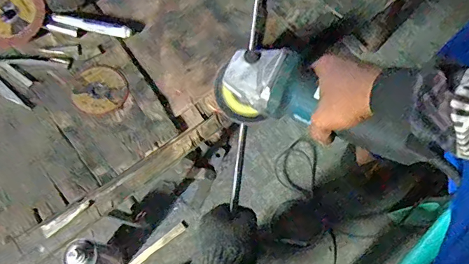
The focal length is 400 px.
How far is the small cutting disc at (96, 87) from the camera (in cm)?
52.0
